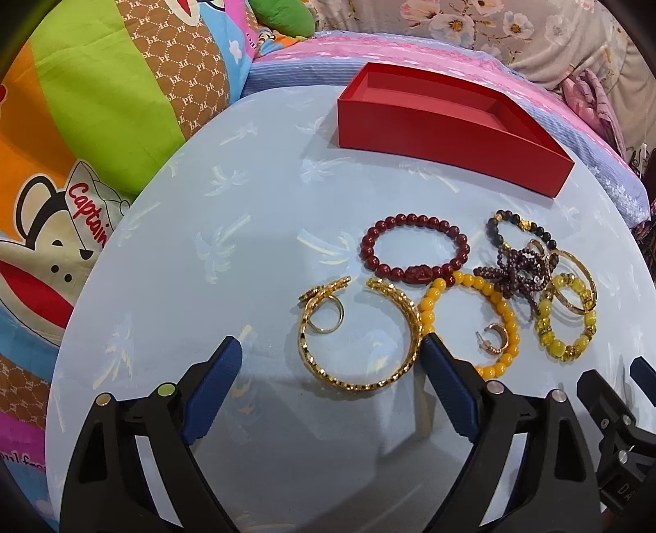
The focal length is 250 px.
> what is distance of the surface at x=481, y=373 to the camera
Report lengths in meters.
Roughly 0.101 m from the viewpoint.
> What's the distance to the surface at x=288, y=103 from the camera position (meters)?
About 0.303 m.
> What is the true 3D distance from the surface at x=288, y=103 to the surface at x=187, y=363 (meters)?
Looks like 0.343 m.
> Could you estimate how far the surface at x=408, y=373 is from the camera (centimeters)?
Roughly 10.8 cm.
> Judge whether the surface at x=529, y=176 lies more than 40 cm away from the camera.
no
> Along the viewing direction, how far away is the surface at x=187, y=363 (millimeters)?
About 111 mm from the camera.
